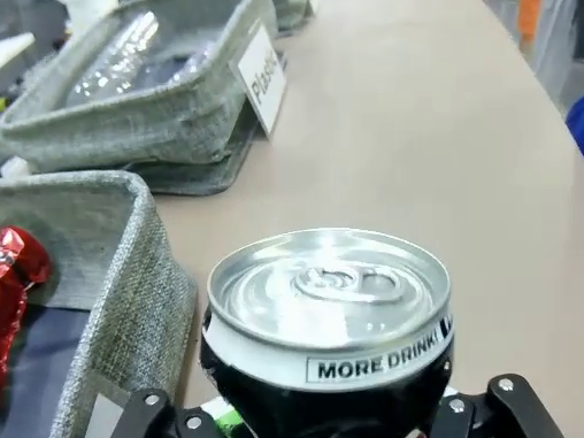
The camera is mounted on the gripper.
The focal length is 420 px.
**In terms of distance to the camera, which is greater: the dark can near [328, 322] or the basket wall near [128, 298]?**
the basket wall

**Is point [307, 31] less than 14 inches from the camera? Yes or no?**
no

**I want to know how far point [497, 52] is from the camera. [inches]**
21.0 inches

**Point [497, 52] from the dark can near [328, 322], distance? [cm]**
59.4 centimeters

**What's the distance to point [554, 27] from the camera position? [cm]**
157.4 centimeters

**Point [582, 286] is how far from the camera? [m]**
0.244 meters

